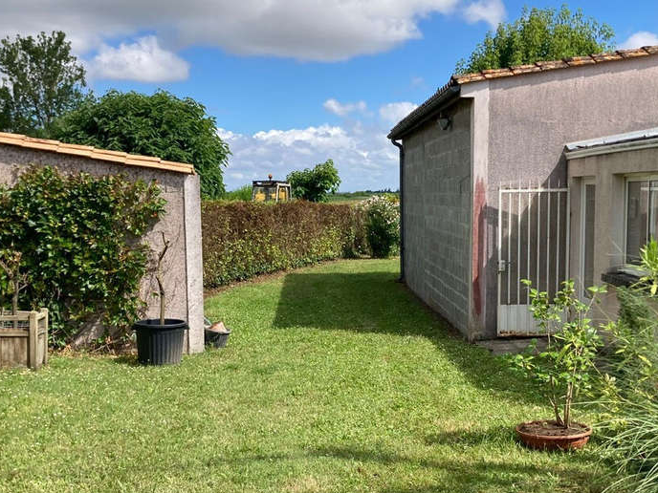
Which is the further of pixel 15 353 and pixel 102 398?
pixel 15 353

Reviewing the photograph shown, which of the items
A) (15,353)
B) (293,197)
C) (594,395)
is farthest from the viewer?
(293,197)

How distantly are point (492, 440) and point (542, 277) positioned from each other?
5032mm

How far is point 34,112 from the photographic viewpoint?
4293 cm

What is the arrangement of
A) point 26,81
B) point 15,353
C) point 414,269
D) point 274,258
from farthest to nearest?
point 26,81, point 274,258, point 414,269, point 15,353

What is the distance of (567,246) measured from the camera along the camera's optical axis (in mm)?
10226

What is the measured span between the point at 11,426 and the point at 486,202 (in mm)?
6565

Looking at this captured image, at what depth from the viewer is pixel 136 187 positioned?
9.61m

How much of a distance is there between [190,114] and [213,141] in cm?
85

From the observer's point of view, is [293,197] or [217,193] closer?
[217,193]

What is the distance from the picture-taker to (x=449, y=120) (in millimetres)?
11658

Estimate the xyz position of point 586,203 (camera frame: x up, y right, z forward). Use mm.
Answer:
(591, 3507, 9866)

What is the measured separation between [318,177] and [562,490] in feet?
91.6

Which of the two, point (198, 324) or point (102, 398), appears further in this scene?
point (198, 324)

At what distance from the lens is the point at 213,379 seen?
27.0 feet

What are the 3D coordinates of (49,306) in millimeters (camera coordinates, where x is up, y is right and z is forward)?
(-772, -3575, 9523)

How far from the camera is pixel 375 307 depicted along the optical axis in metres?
14.2

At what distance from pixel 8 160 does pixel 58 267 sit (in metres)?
1.50

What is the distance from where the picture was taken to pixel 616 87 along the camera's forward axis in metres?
10.2

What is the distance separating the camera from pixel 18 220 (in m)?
9.36

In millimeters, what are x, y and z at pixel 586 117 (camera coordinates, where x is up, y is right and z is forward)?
(1794, 3602, 10188)

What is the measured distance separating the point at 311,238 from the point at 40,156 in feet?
48.3

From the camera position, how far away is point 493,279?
404 inches
